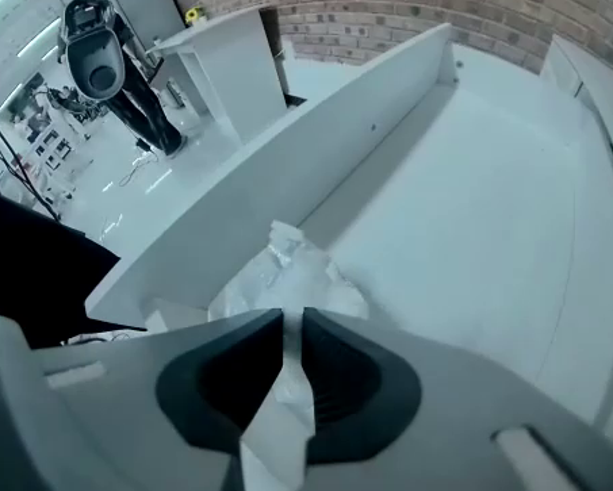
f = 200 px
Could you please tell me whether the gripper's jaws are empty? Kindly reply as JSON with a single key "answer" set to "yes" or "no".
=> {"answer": "no"}
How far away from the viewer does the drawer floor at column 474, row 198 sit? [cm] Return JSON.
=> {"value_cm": 20.0}
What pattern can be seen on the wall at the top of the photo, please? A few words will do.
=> Rows of bricks
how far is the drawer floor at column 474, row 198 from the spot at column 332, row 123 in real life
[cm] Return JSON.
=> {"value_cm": 19.0}
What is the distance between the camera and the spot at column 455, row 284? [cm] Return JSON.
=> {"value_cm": 17.6}
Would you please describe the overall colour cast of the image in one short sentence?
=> The image has a cool, bluish-green tint.
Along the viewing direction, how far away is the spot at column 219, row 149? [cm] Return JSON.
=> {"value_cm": 132.0}
